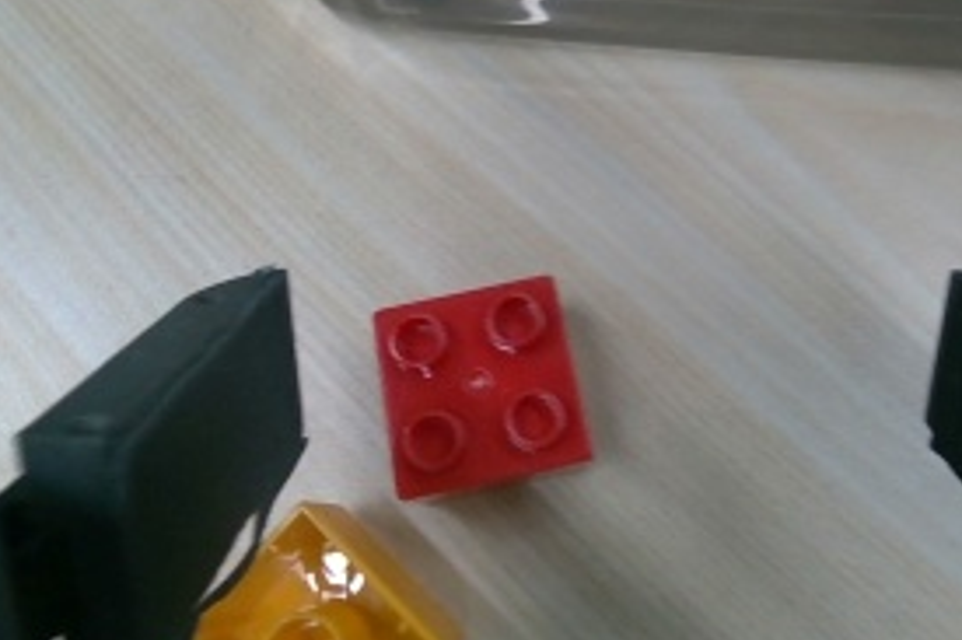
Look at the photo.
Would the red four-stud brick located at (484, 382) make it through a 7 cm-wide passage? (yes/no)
Yes.
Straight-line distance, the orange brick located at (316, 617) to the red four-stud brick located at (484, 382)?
4.3 cm.
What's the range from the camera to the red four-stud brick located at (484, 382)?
12.4 cm.
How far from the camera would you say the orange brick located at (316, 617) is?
11.3 cm.
